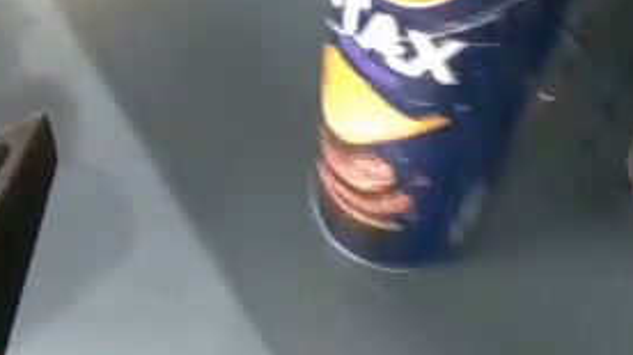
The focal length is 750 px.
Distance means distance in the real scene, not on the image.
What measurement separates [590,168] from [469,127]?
132mm

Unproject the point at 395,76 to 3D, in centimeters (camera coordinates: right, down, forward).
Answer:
(2.2, -2.8, 21.1)

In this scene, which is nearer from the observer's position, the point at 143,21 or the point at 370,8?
the point at 370,8

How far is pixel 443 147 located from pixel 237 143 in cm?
12.7

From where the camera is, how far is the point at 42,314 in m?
0.288

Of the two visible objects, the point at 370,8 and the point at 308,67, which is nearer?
the point at 370,8

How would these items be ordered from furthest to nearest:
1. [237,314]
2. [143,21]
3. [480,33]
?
[143,21] > [237,314] > [480,33]

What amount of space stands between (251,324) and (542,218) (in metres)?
0.133

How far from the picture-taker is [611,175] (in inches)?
12.91

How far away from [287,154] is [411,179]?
96mm

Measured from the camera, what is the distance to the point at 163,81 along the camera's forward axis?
0.351 m

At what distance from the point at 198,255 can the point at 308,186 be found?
5.7 centimetres

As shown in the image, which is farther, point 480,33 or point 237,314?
point 237,314

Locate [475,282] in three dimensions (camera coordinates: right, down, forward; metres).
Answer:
(0.065, 0.043, 0.308)

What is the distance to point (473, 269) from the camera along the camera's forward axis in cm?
31.1

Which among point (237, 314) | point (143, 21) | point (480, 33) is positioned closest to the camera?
point (480, 33)

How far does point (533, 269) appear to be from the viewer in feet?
1.028

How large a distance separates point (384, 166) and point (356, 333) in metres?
0.078

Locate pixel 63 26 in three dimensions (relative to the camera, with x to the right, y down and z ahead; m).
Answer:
(-0.125, -0.075, 0.365)

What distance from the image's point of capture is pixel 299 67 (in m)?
0.360

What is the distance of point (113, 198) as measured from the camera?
0.316m

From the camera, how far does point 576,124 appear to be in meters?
0.328

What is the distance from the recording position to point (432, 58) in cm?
20.0
